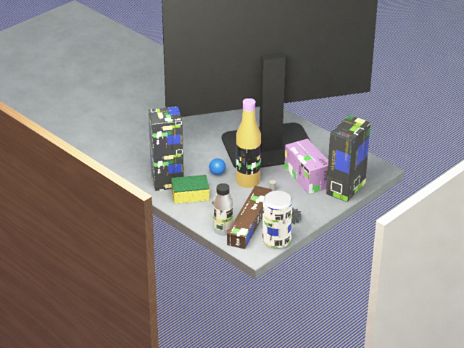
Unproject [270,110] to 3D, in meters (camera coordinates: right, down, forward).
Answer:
(0.095, -0.158, 2.944)

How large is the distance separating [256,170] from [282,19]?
37.2 cm

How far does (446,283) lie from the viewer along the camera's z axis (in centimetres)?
258.6

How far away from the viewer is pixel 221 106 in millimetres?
2932

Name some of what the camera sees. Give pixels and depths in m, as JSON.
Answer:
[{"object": "box", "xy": [307, 165], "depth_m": 2.858}, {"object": "sponge", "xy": [190, 188], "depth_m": 2.834}]

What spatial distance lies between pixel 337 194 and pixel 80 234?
0.70 meters

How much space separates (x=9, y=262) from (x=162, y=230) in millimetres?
1447

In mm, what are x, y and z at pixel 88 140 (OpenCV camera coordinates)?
(-373, -88, 3071)

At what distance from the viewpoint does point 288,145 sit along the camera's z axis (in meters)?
2.93

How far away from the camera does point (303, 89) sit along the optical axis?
2.96m

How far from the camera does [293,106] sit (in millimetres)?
4882

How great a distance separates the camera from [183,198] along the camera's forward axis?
9.327 feet

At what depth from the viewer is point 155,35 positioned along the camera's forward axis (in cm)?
536.1

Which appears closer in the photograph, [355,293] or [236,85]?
[236,85]

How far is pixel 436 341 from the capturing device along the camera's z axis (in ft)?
8.80

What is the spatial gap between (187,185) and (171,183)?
51 millimetres

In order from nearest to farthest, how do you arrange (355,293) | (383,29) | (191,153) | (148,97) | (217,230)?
(217,230) → (191,153) → (148,97) → (355,293) → (383,29)

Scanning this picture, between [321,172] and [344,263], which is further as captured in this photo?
[344,263]
